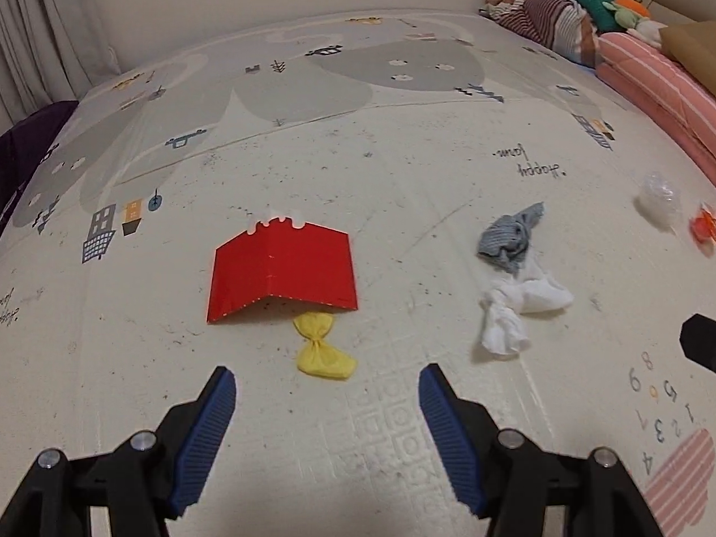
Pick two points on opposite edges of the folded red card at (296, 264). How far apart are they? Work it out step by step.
True span ≈ 13.9 cm
Edge pixels: (212, 272), (352, 260)
Apparent span = √((352 - 212)² + (272 - 260)²) = 141 px
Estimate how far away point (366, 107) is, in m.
0.459
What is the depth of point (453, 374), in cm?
26.5
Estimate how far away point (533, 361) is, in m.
0.262
